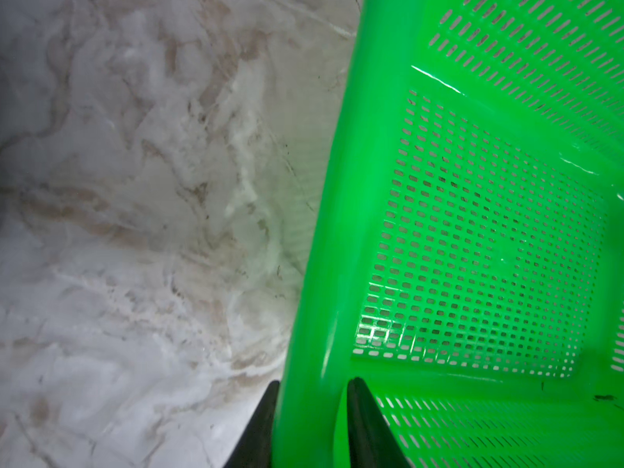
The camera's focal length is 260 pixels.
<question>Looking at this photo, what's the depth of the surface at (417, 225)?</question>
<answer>Roughly 0.174 meters.</answer>
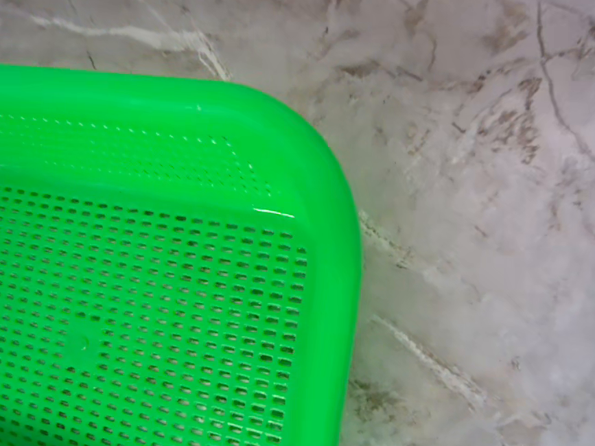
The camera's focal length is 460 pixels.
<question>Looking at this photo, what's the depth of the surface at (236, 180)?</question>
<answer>Roughly 0.255 meters.</answer>
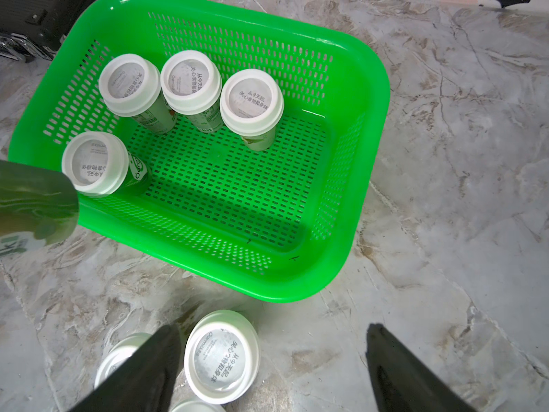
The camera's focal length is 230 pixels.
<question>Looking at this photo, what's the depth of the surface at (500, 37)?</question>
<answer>Roughly 0.340 meters.</answer>
